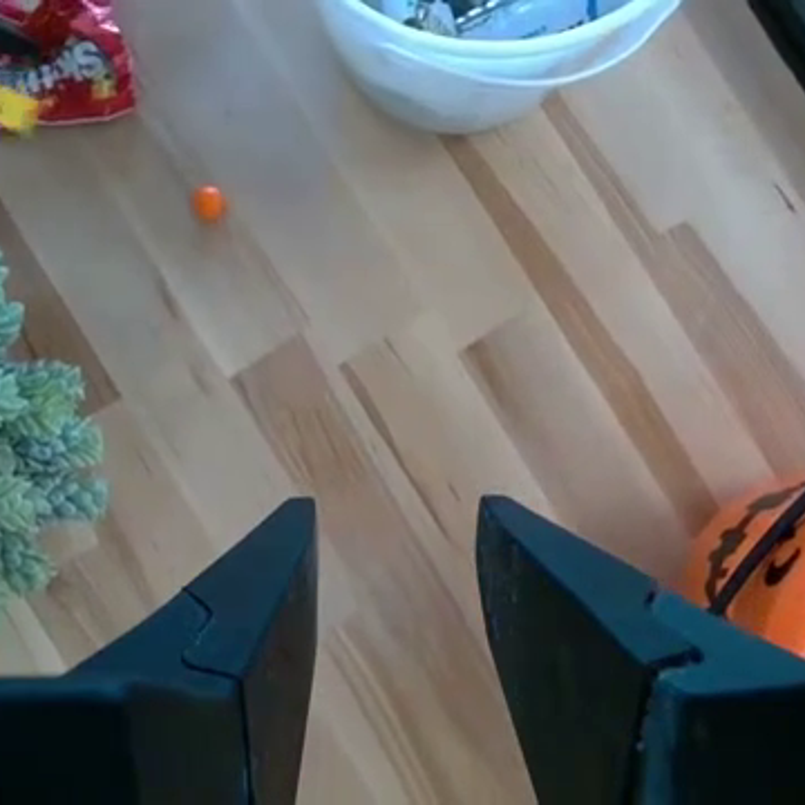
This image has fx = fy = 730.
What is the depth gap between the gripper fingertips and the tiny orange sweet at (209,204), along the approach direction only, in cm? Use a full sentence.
Projected onto the approach axis, the distance from the fingertips to the tiny orange sweet at (209,204) comes to 23.2 cm.
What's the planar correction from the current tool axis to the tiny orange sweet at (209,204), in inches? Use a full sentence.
To line the gripper up with the tiny orange sweet at (209,204) in its own frame, it should move 2.7 in to the left and 1.0 in up.
